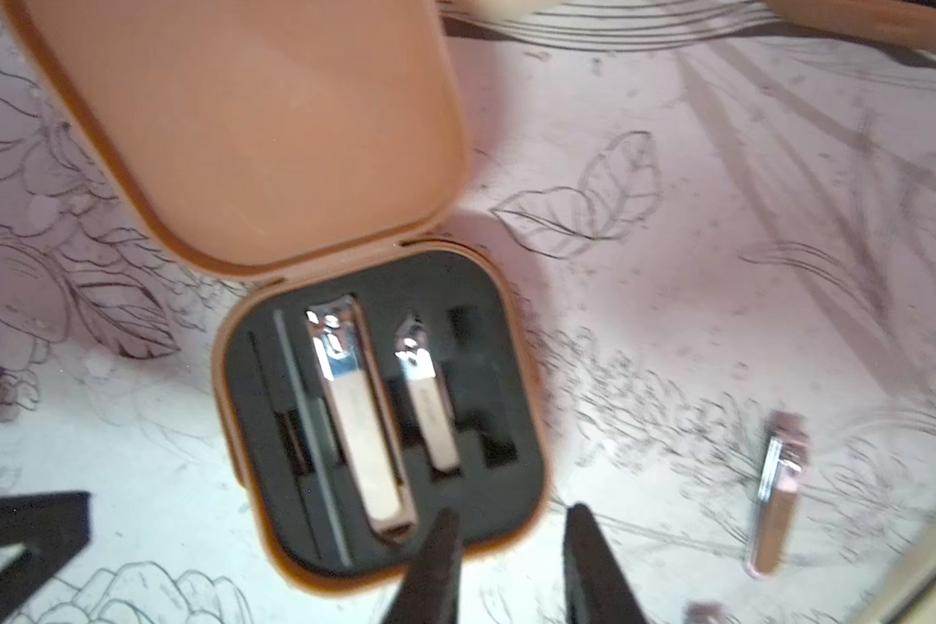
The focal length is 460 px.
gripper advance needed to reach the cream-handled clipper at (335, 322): 7.3 centimetres.
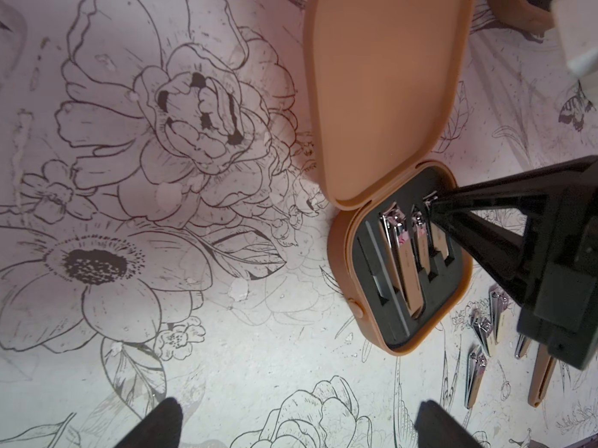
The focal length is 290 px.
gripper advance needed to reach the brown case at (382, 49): 12.0 centimetres.
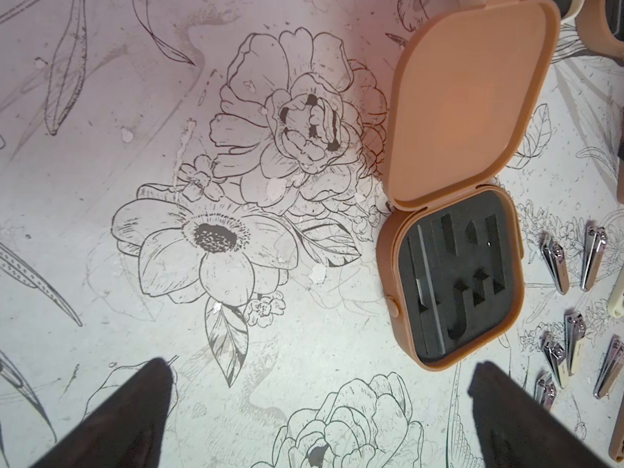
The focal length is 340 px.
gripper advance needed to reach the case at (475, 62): 12.9 centimetres.
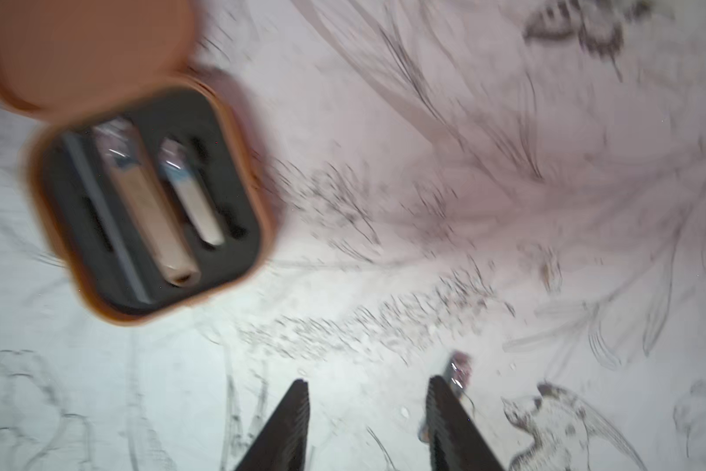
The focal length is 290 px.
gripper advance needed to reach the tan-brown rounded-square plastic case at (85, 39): 12.3 centimetres.
